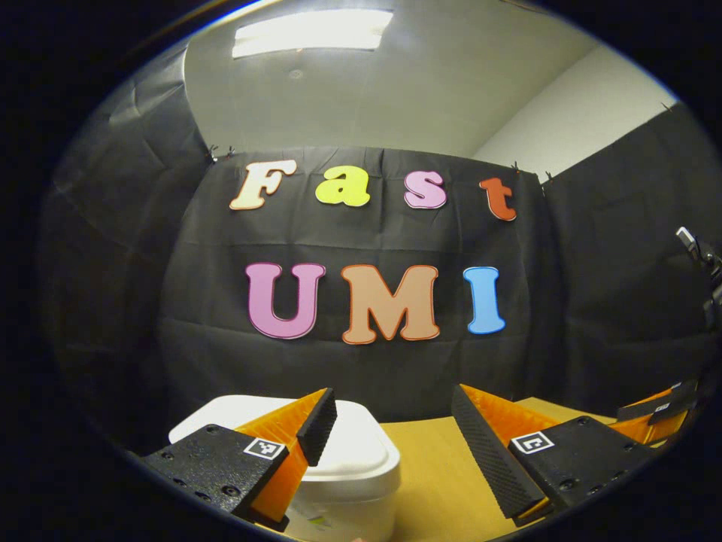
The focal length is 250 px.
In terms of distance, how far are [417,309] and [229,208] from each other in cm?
86.4

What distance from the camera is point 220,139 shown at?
1.71 meters

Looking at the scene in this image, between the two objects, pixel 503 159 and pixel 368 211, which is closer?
pixel 368 211

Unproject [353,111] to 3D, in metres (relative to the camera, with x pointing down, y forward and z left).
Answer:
(-1.560, 1.637, 0.121)

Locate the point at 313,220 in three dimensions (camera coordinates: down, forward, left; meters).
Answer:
(-0.217, 0.874, 0.181)

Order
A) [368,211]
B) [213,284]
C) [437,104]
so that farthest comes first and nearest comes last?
[437,104] > [368,211] > [213,284]

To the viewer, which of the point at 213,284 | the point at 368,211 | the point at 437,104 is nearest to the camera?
the point at 213,284

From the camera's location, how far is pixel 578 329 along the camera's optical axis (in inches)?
25.45

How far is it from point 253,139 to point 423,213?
6.519 feet

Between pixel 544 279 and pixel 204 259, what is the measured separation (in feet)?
4.50

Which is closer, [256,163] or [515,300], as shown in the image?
[515,300]

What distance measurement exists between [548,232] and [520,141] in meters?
1.26

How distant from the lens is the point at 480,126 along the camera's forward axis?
1669 mm

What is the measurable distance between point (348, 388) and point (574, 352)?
3.021 ft

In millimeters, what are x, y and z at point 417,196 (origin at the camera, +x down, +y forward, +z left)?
(-355, 936, -229)

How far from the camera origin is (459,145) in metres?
1.97

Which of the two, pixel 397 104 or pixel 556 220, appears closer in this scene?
pixel 556 220

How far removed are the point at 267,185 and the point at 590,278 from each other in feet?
4.72

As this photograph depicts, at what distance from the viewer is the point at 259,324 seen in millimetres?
725

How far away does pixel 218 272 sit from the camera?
76.9cm

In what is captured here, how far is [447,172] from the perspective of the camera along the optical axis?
978 millimetres

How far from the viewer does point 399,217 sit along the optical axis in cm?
91.0

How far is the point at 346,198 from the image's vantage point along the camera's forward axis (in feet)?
3.02
